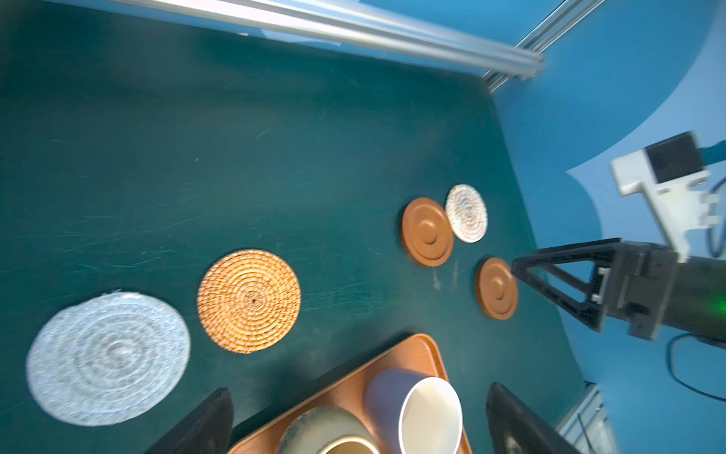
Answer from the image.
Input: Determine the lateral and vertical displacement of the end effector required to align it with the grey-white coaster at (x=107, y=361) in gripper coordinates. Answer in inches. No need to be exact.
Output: Aligning the claw with the grey-white coaster at (x=107, y=361) in the gripper frame takes 9 inches to the left and 4 inches down.
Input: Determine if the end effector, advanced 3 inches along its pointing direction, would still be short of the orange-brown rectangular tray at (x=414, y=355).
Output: yes
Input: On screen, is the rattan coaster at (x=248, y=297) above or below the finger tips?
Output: In the frame, the rattan coaster at (x=248, y=297) is above the finger tips.
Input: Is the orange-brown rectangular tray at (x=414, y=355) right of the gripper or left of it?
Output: Right.
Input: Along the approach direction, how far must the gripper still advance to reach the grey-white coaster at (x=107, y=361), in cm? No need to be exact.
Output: The grey-white coaster at (x=107, y=361): 10 centimeters.
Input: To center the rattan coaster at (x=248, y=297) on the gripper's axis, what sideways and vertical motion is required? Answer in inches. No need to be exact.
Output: In the end effector's frame, pointing the fingers straight at the rattan coaster at (x=248, y=297) calls for a shift of 5 inches to the left and 3 inches down.
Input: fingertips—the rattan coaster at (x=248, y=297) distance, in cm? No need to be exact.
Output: 22 centimeters in a straight line.
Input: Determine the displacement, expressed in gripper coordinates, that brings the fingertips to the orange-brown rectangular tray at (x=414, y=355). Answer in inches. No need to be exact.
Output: It's 3 inches to the right, 8 inches down and 8 inches forward in the gripper's frame.
